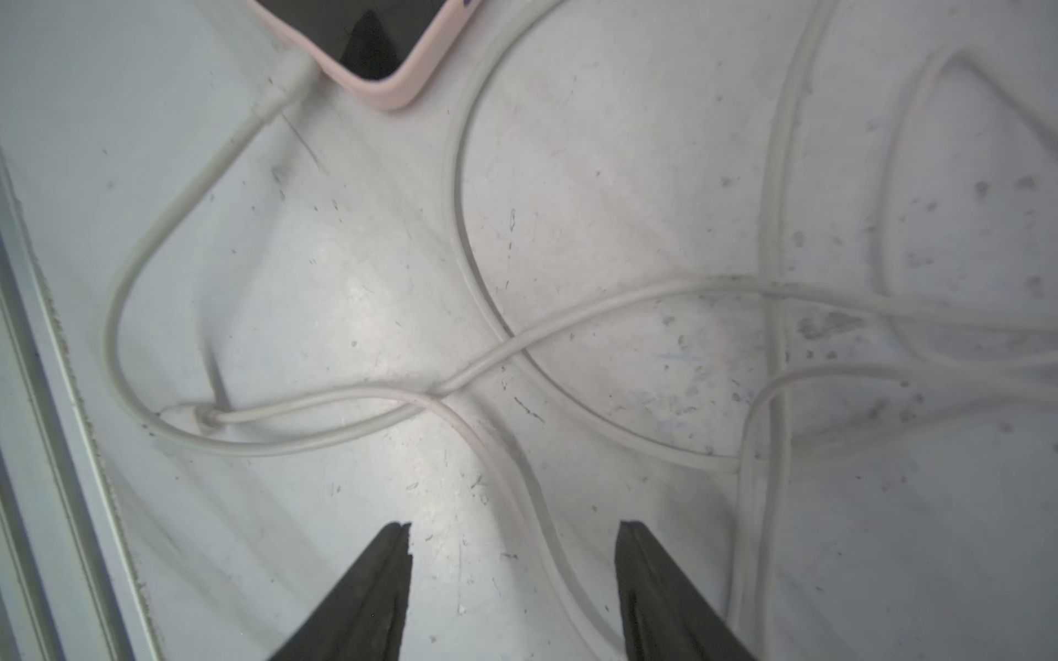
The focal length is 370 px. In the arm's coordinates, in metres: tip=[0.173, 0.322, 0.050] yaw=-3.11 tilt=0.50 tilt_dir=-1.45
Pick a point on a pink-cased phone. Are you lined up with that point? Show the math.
Pink-cased phone: pixel (391, 92)
Where the gripper would land: (521, 487)
Offset right in the picture ≈ -0.045 m
Offset up in the picture ≈ 0.129 m
Picture right, in the arm's axes = (cos(yaw), sin(yaw)) = (cos(-3.11), sin(-3.11)) = (-1.000, -0.032)
Picture up, in the arm's axes = (-sin(yaw), cos(yaw)) = (0.032, -1.000)
Move = offset right * picture right + offset up * picture up = -0.045 * (-1.000, -0.032) + 0.129 * (0.032, -1.000) = (0.049, -0.128) m
Target = tip + move = (0.173, 0.322) + (0.049, -0.128) = (0.222, 0.194) m
Length of the move = sqrt(0.049^2 + (-0.128)^2) = 0.137 m
Lined up (within 0.02 m)? 0.137 >= 0.02, so no
